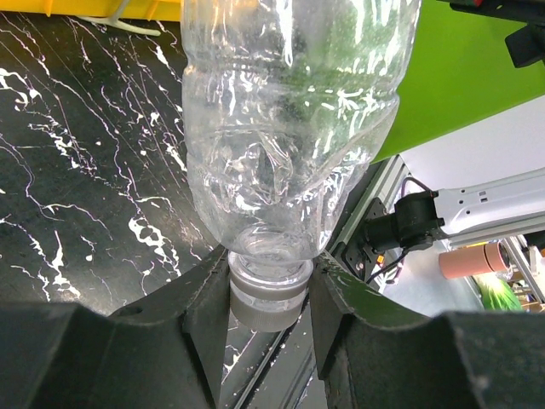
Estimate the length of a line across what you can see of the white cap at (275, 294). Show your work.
Actual span ~ 2.7 cm
Opposite edges: (231, 290), (304, 297)
Span in the image = sqrt((304 - 231)**2 + (297 - 290)**2) = 73 px
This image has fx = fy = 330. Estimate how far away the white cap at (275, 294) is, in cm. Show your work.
Distance from the camera = focal length * actual span / span in the image = 330 * 2.7 / 73 = 12.2 cm
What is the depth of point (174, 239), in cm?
38.3
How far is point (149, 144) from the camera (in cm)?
39.9
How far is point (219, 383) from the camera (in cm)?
11.5
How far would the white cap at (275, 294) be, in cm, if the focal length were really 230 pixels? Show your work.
Distance from the camera = focal length * actual span / span in the image = 230 * 2.7 / 73 = 8.5 cm
